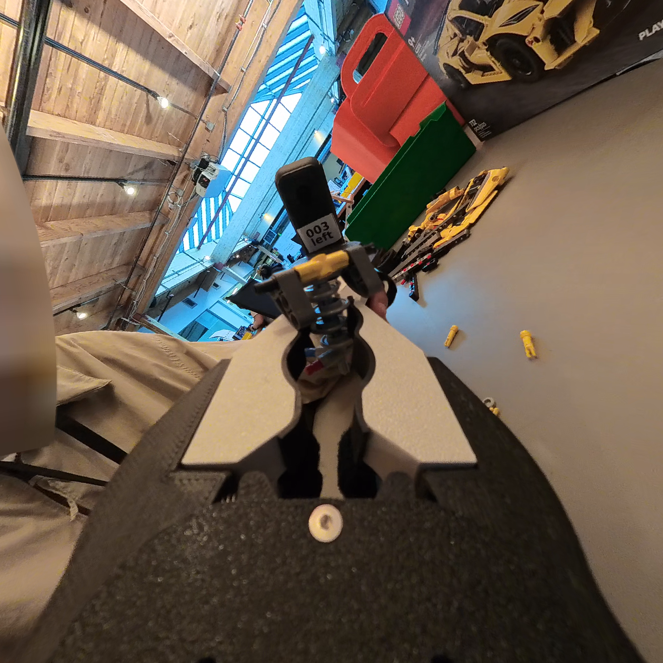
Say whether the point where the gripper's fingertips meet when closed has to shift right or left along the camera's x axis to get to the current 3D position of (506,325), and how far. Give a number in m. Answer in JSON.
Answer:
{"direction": "right", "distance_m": 0.130}

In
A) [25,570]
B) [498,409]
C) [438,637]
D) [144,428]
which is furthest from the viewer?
[144,428]

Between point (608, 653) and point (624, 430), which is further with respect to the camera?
point (624, 430)

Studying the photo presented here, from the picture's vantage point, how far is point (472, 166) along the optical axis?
0.484 metres

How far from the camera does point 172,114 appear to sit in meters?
3.957

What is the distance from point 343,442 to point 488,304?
7.58 inches

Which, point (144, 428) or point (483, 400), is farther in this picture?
point (144, 428)

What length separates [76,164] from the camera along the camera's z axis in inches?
126.45

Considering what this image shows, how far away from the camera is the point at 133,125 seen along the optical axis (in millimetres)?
3529

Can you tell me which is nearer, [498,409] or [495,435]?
[495,435]

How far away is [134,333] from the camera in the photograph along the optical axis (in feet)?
1.497

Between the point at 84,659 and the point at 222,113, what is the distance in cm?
584.5

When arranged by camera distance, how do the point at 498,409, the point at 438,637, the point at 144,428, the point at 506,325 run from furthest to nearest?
the point at 144,428 > the point at 506,325 > the point at 498,409 > the point at 438,637

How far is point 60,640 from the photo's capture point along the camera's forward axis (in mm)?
41

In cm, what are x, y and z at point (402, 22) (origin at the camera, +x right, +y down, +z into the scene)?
(10.9, -47.3, 42.6)

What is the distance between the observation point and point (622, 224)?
176 millimetres

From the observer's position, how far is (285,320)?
0.376ft

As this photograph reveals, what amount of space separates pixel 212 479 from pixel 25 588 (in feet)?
1.164

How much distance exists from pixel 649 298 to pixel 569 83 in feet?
1.113

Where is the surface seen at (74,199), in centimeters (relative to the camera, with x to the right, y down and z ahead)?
(-321.8, -165.3, 348.1)

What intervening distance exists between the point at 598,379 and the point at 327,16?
23.659ft

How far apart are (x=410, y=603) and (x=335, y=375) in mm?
362

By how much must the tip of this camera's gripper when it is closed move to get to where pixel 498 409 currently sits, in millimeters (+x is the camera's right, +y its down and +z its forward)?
(103, 63, 18)

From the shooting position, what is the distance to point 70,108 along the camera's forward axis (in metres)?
2.766

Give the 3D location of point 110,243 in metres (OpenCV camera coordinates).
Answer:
(-3.518, -1.398, 4.424)

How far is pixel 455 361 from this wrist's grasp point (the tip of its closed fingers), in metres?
0.134

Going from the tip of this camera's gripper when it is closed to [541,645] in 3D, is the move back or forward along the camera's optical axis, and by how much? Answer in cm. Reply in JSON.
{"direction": "back", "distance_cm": 11.5}
